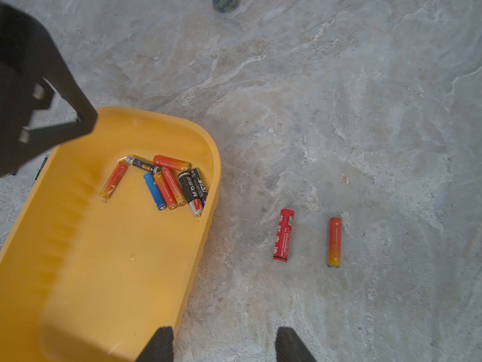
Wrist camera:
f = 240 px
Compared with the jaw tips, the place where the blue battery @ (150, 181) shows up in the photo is higher.
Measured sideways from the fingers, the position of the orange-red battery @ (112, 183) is 13.1 cm to the left.
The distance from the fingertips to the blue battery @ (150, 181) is 20.4 cm.
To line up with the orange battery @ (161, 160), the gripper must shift left.
